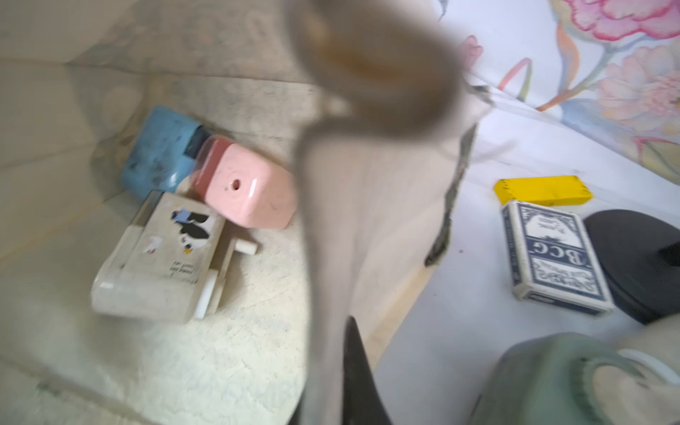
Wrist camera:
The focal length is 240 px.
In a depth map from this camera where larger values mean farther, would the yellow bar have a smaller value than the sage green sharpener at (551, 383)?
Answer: no
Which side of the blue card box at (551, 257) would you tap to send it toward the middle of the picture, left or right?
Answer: right
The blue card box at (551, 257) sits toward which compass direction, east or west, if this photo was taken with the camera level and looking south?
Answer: west
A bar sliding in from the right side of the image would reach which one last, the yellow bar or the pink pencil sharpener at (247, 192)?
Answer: the pink pencil sharpener
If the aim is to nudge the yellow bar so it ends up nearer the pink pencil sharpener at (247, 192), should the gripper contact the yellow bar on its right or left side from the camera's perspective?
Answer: right
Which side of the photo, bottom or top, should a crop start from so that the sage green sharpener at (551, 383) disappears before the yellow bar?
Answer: bottom
